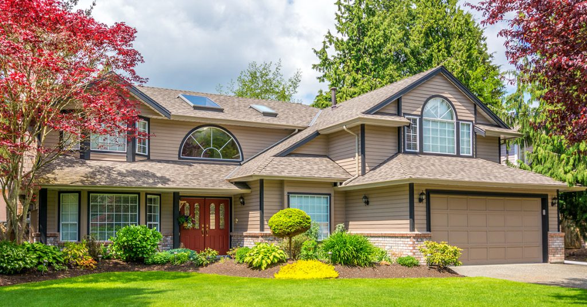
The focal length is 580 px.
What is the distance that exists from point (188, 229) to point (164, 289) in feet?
26.2

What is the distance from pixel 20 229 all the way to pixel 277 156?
8.27 metres

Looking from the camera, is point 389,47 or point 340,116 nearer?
point 340,116

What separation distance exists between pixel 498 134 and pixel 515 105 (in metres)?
3.41

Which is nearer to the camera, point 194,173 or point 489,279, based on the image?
point 489,279

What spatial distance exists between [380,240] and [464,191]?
3.02 metres

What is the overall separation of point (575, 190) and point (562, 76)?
10299mm

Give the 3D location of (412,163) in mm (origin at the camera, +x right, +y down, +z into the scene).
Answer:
(3797, 311, 18625)

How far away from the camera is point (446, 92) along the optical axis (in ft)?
68.7

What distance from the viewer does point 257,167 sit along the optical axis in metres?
19.4

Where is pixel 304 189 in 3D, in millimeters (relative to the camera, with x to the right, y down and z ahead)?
(355, 1209, 19531)

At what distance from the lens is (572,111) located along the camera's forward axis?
36.7 feet

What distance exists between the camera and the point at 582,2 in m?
9.86

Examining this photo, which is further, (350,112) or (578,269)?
(350,112)

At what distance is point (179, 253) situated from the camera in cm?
1748

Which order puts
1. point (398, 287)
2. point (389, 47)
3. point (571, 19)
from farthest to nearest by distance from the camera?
point (389, 47)
point (398, 287)
point (571, 19)

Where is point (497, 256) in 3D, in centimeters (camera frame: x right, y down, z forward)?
(654, 329, 1872)

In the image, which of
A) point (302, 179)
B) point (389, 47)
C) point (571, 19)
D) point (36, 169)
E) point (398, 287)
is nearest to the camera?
point (571, 19)

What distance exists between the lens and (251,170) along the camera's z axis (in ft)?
63.8

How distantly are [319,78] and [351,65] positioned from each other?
2.68 metres

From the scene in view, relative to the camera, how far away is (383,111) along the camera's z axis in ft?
65.6

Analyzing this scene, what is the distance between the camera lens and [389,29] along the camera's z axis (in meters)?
37.0

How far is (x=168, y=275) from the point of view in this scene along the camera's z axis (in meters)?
15.3
